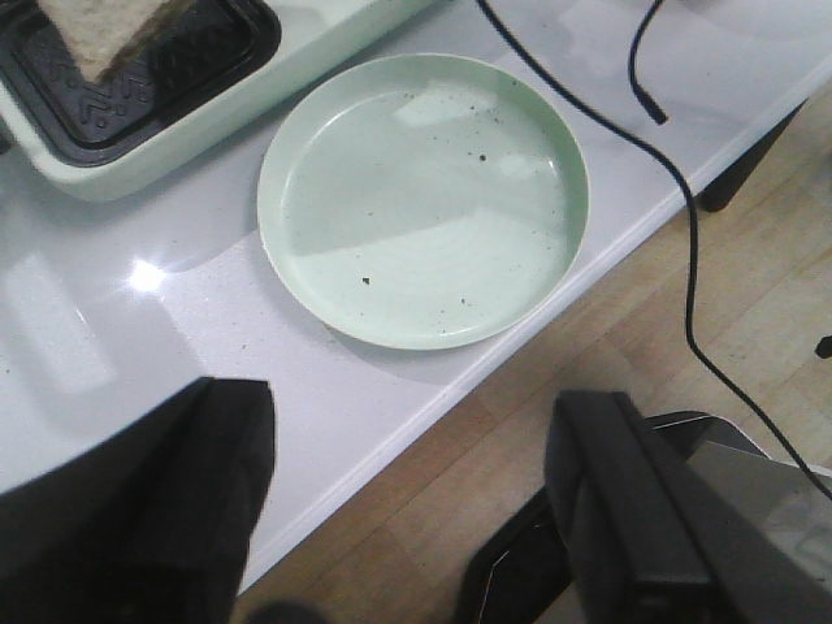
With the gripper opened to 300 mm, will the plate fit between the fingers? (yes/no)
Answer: yes
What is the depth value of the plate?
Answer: approximately 373 mm
